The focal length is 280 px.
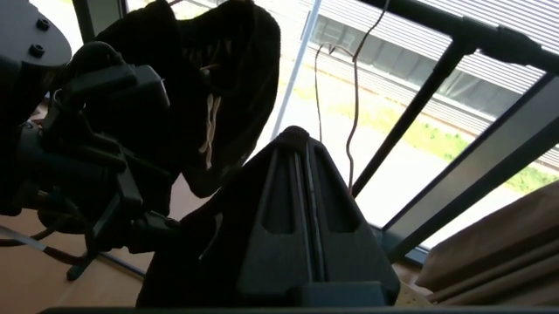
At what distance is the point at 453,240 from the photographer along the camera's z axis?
113.1 centimetres

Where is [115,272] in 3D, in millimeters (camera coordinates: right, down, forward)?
(-616, 448, 1073)

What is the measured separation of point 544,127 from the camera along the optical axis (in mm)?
745

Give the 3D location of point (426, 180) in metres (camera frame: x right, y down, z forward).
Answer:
(0.621, 0.102, 1.172)

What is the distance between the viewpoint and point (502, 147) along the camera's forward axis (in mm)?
859

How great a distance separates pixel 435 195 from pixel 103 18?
138.8 cm

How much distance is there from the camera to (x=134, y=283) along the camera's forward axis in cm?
107.0

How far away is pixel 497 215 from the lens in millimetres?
963

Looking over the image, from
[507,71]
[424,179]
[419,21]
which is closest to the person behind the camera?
[419,21]

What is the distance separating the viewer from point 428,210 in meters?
1.10

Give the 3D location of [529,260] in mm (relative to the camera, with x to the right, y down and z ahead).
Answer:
(774, 322, 857)

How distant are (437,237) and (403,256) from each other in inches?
7.46

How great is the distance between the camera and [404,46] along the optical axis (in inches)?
33.32

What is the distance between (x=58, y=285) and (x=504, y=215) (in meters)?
1.57

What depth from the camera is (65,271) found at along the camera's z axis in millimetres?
1034

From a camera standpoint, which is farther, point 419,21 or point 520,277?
point 520,277

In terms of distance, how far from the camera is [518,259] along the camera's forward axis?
0.89m

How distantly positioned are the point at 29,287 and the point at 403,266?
152.9 centimetres

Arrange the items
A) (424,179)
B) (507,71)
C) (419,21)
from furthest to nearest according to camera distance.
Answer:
(424,179)
(507,71)
(419,21)

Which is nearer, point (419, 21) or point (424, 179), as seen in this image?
point (419, 21)

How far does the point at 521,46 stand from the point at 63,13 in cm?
146.1

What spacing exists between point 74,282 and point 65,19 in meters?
1.03
